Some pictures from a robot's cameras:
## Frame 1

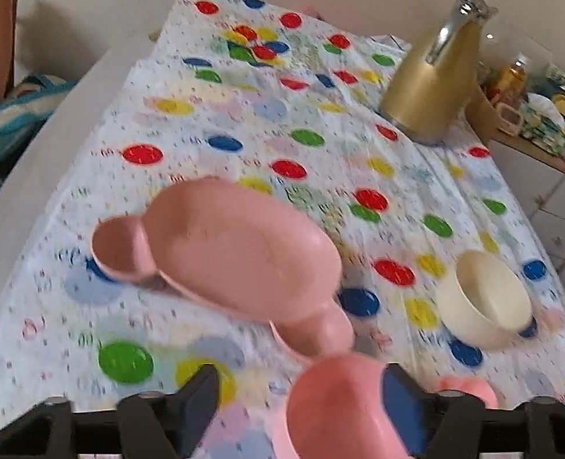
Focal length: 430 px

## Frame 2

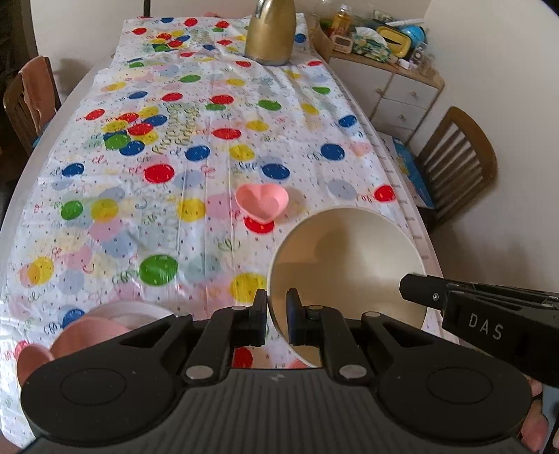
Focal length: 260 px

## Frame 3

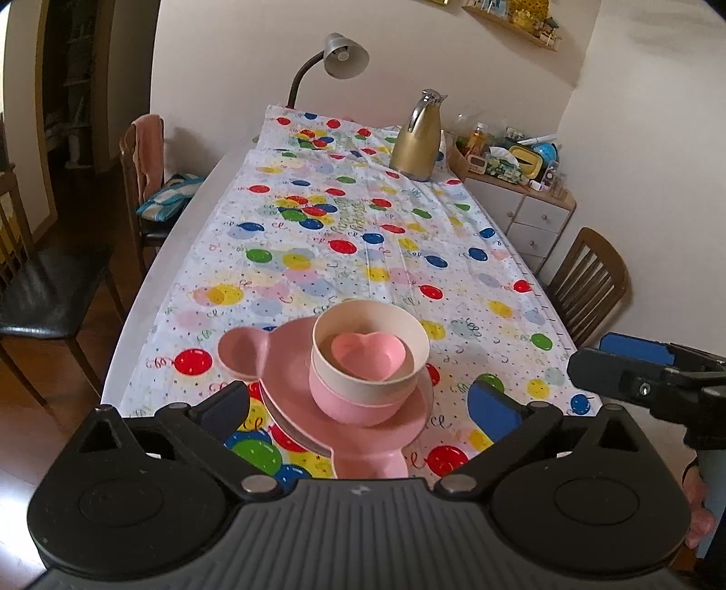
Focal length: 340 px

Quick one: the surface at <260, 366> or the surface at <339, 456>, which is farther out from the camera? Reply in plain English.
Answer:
Depth comparison of the surface at <339, 456> and the surface at <260, 366>: the farther is the surface at <260, 366>.
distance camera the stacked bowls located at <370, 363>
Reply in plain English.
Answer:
Looking through the camera, the stacked bowls located at <370, 363> is about 0.350 m away.
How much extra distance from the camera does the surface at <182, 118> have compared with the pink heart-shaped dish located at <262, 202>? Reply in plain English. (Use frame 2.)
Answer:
Behind the pink heart-shaped dish located at <262, 202>, at a greater camera distance, sits the surface at <182, 118>, by 0.073 m.
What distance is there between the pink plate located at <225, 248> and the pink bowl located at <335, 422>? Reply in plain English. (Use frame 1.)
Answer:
The distance separating the pink plate located at <225, 248> and the pink bowl located at <335, 422> is roughly 0.197 m.
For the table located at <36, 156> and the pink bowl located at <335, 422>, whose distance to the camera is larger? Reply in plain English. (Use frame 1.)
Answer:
Of the table located at <36, 156> and the pink bowl located at <335, 422>, the more distant from the viewpoint is the table.
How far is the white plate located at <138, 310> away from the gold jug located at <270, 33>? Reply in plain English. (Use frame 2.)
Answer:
distance from the white plate located at <138, 310> to the gold jug located at <270, 33> is roughly 0.709 m
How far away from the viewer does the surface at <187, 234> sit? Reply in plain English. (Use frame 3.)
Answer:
Relative to the camera, the surface at <187, 234> sits at a depth of 0.556 m.
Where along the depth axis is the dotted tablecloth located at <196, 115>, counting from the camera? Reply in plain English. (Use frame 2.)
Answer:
Measured from the camera, the dotted tablecloth located at <196, 115> is 0.466 m away.
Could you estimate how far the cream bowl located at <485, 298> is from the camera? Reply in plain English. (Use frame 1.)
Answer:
In camera coordinates, the cream bowl located at <485, 298> has a depth of 0.479 m.
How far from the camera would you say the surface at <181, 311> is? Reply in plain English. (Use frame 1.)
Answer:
In camera coordinates, the surface at <181, 311> has a depth of 0.358 m.
